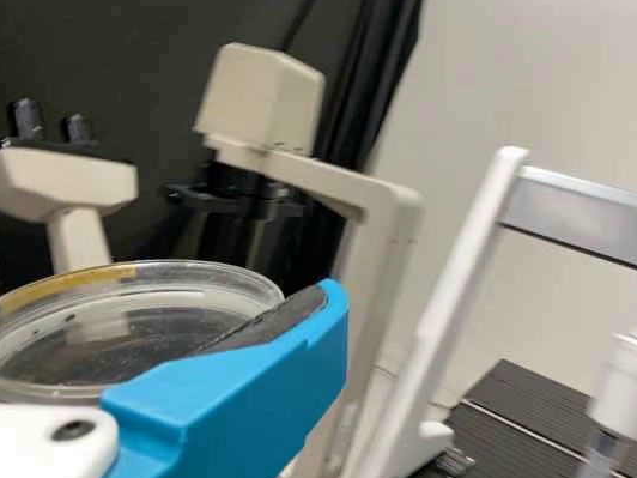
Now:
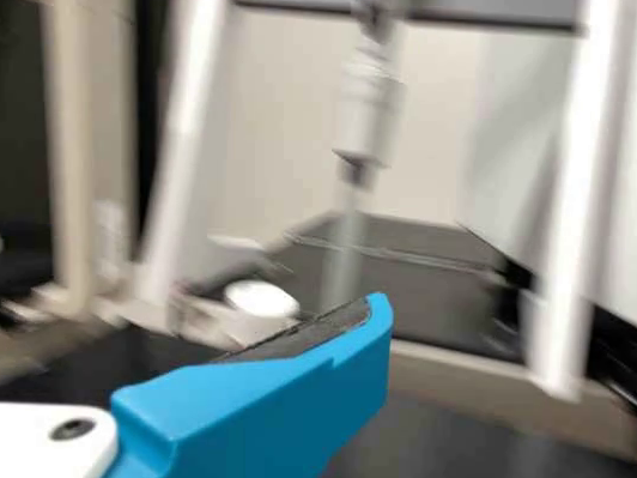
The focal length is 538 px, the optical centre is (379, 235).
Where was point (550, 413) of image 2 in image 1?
out of view
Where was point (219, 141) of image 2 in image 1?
[454, 347]
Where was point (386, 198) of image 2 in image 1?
[541, 343]
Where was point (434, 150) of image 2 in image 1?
[605, 309]
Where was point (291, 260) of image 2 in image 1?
[469, 439]
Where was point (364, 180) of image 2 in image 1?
[611, 451]
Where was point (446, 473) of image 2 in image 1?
out of view
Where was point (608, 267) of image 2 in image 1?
out of view
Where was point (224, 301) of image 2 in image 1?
out of view
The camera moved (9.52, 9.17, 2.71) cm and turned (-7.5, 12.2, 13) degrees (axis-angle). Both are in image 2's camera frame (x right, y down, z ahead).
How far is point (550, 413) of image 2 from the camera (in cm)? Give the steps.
Match in image 1: out of view, so can't triangulate
Depth ≈ 36.3 cm
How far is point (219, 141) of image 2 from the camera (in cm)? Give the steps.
Match in image 1: (454, 347)
Lens distortion: small
Without the rotation = (454, 347) rotated by (7.5, -12.2, -13) degrees = (354, 268)
Shift in x = 354 − 219 = 135 px
Pixels from centre = 354 − 379 = -25 px
Depth = (focal length × move right − pixels from centre × move ahead) ÷ shift = (538 × 9.52 − (-25) × 2.71) ÷ 135 = (5121.76 − (-67.75)) ÷ 135 = 5189.51 ÷ 135 = 38.4 cm
